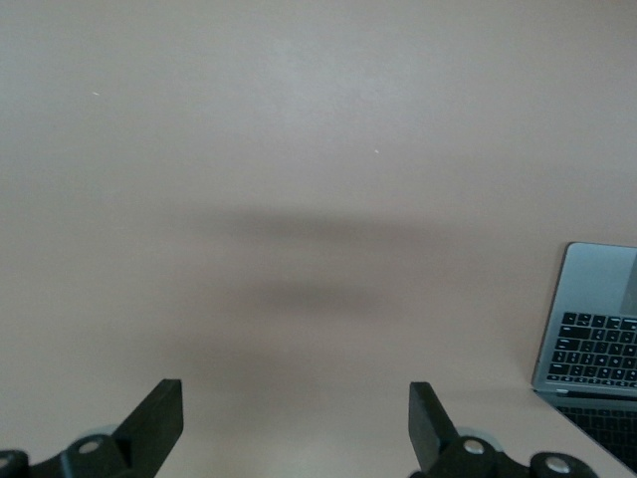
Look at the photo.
Weighing point [572, 351] against point [335, 32] for camera distance, the nearer is point [335, 32].
In the real scene, point [169, 24] and point [335, 32] are separated by eighteen centimetres, point to point.
Point [417, 307] sits fifty centimetres from the camera.
The Euclidean distance from point [417, 307] to point [386, 159] measures nineteen centimetres.
The difference in camera distance, point [190, 454] minus point [325, 189], is nine centimetres.
From the lens, point [169, 24] is about forty-two centimetres away.
